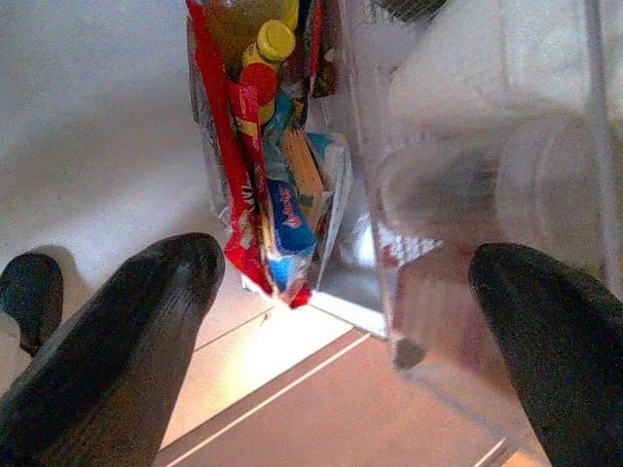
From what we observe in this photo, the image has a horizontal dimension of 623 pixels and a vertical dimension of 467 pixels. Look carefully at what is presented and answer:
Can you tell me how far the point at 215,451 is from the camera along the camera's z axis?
670 millimetres

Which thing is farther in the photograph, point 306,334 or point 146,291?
point 306,334

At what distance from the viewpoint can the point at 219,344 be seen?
663 mm

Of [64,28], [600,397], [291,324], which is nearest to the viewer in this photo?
[600,397]

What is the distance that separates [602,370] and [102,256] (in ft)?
1.98

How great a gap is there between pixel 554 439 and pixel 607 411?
0.02 meters

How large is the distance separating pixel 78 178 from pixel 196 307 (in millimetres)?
543

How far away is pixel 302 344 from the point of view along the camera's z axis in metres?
0.73

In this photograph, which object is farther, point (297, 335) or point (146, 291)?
point (297, 335)

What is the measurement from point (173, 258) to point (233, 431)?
0.71m

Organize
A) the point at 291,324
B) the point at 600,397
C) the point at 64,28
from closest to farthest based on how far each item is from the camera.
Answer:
the point at 600,397
the point at 64,28
the point at 291,324

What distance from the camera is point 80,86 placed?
0.53m

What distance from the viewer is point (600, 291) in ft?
0.22

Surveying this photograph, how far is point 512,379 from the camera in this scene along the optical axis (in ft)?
0.27

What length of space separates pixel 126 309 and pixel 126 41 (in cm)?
59.7

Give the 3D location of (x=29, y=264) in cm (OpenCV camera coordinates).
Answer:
(-37.2, 4.7, 52.0)

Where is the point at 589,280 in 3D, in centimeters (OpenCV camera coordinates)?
(4.9, 0.9, 7.0)

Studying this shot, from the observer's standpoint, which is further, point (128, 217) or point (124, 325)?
point (128, 217)

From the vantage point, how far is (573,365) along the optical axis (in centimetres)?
6.7

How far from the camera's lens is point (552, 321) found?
0.07 meters

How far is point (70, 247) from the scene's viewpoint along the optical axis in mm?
540

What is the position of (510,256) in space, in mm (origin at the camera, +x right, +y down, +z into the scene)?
(43, 6, 86)
